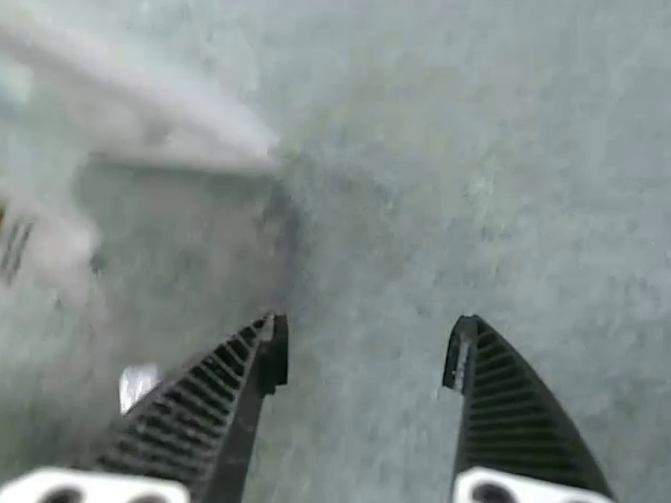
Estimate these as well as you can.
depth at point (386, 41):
11.7 in
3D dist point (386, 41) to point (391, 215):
4.2 in
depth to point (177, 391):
3.9 in
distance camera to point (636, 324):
9.8 in
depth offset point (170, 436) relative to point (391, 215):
-6.9 in
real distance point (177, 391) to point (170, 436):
0.4 in
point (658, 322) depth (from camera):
9.8 in
